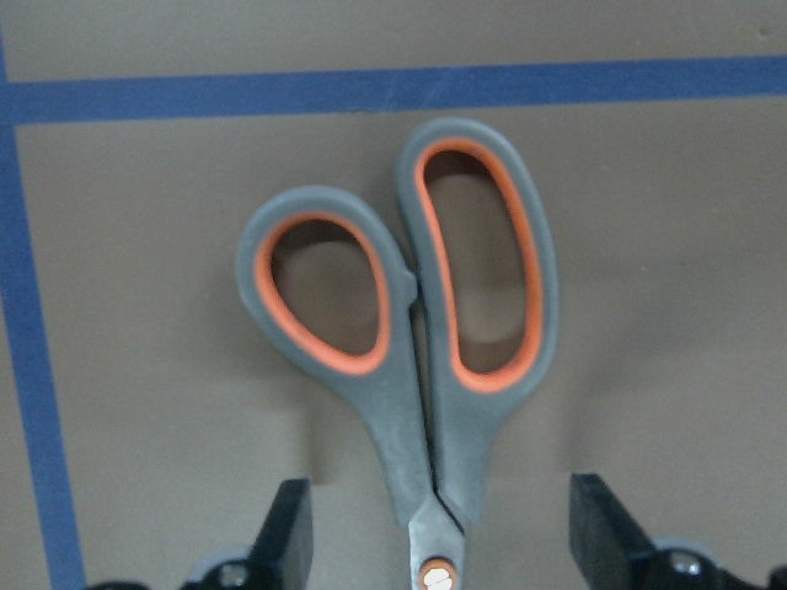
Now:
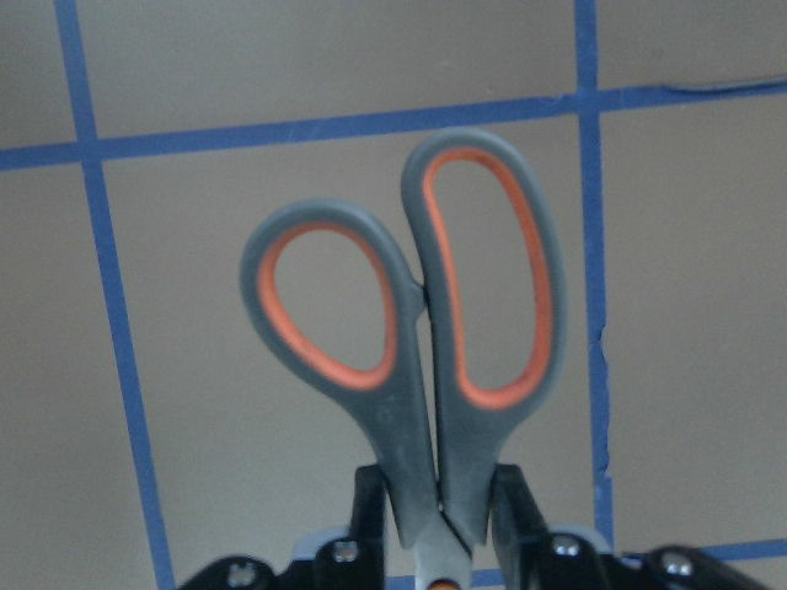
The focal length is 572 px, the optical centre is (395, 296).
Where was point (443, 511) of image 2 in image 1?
moved
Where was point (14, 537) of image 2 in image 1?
out of view
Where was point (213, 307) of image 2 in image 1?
[222, 406]
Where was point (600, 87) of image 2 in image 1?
out of view
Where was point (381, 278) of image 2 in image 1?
moved
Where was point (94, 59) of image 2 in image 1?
out of view
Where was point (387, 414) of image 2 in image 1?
moved
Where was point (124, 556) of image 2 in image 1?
out of view
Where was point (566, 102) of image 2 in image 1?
out of view
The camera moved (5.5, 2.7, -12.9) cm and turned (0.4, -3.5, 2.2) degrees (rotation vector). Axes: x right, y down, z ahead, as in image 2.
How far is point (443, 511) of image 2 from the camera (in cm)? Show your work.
In image 1: it moved, so can't triangulate
Depth by eye ~ 15.0 cm
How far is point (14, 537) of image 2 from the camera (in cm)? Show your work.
In image 1: out of view, so can't triangulate
Depth by eye ~ 31.0 cm
